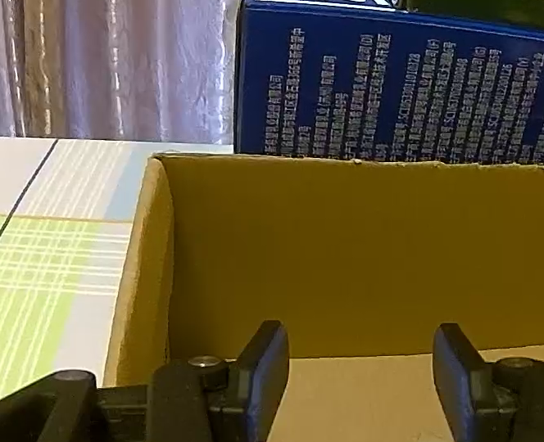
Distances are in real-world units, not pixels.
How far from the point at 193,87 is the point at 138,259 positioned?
1.208 m

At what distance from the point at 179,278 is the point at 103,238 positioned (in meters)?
0.142

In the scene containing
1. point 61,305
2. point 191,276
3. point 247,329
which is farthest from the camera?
point 61,305

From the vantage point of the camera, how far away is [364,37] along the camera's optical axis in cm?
26.2

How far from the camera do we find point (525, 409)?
8.4cm

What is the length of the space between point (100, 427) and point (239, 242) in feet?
0.611

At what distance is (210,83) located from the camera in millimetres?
1363

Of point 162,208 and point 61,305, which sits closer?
point 162,208

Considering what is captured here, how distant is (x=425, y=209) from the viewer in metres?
0.277

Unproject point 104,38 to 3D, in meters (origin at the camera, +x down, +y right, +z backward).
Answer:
(-0.391, -0.375, -1.265)

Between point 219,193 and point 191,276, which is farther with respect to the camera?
point 191,276

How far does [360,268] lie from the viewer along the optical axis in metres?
0.296

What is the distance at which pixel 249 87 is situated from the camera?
0.909ft

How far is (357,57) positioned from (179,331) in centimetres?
16.5

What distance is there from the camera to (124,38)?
1274 mm

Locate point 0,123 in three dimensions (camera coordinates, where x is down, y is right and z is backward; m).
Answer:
(-0.225, -0.665, -1.372)

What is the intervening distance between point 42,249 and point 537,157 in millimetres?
319

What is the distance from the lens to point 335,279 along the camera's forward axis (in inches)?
11.78

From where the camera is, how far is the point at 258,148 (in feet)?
0.967

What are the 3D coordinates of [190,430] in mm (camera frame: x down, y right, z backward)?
(29, -12, -82)

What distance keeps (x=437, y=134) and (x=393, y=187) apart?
4.4 cm

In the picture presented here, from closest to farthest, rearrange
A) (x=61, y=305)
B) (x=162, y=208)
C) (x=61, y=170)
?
(x=162, y=208), (x=61, y=305), (x=61, y=170)
